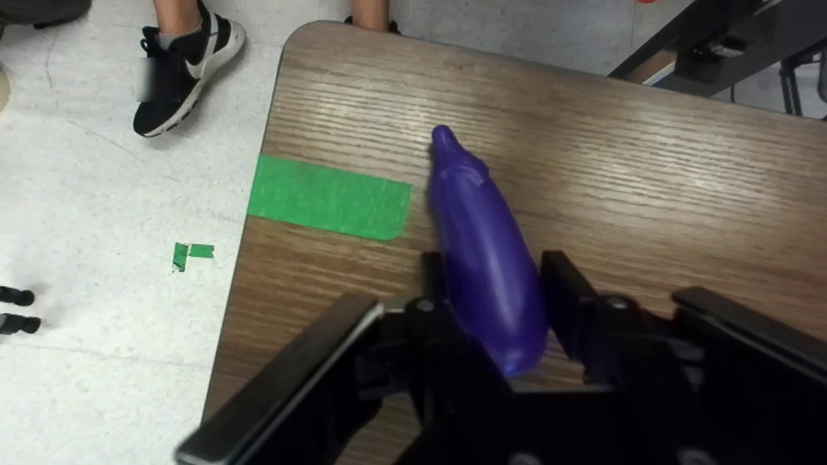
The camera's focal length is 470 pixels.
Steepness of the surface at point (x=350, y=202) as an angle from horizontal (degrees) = 1 degree
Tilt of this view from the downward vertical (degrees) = 2 degrees
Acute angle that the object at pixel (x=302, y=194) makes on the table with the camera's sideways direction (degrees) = 11 degrees
